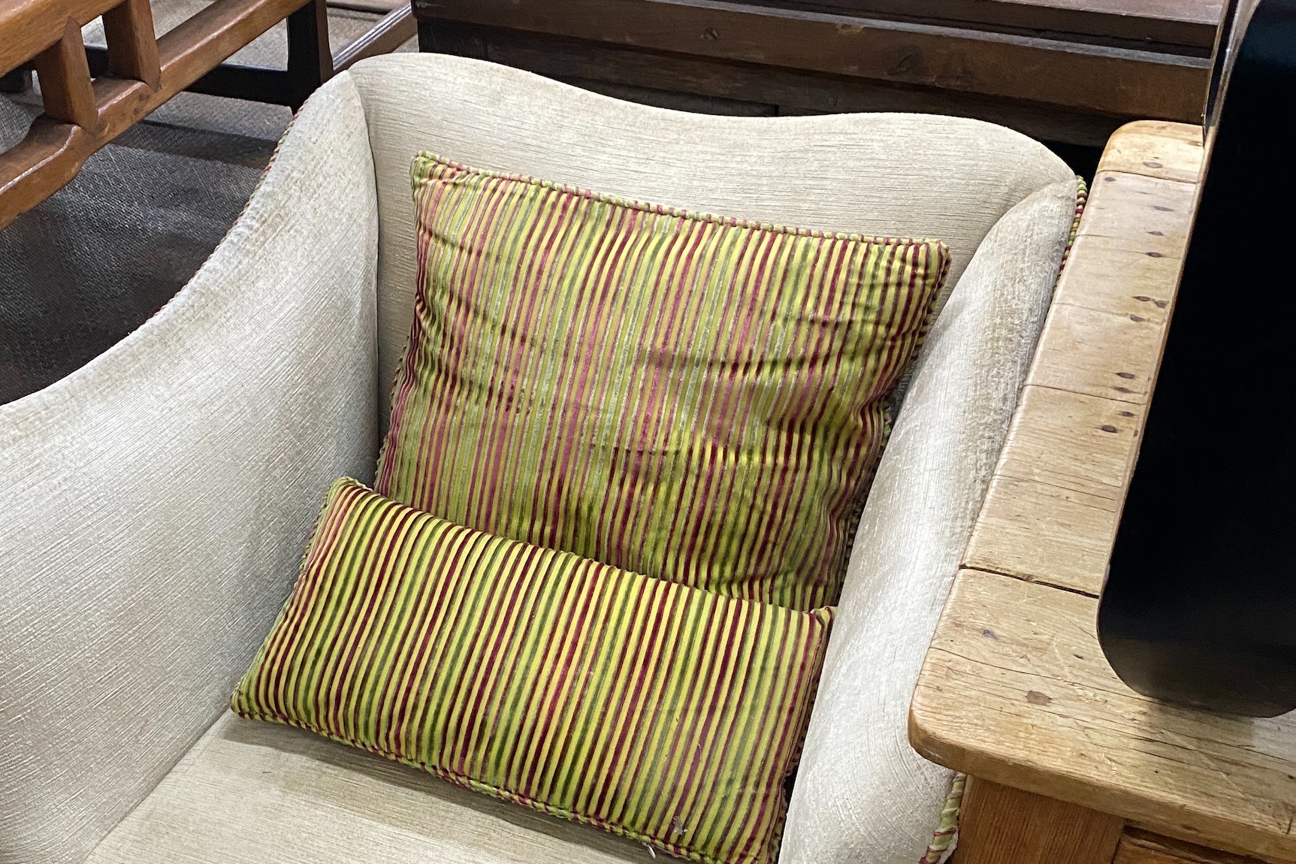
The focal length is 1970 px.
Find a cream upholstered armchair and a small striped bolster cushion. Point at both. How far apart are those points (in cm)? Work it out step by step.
Cream upholstered armchair: at (392, 856), depth ≈ 160.8 cm
Small striped bolster cushion: at (545, 681), depth ≈ 158.2 cm
Gap in the image plane ≈ 19.0 cm
Depth gap = 160.8 - 158.2 = 2.6 cm
Distance = sqrt(gap in the image plane^2 + depth gap^2) = sqrt(19.0^2 + 2.6^2) = 19.2 cm
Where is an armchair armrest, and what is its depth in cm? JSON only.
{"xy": [863, 725], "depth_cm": 134.2}
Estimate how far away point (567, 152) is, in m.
1.748
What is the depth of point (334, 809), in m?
1.645
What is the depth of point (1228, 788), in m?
1.171
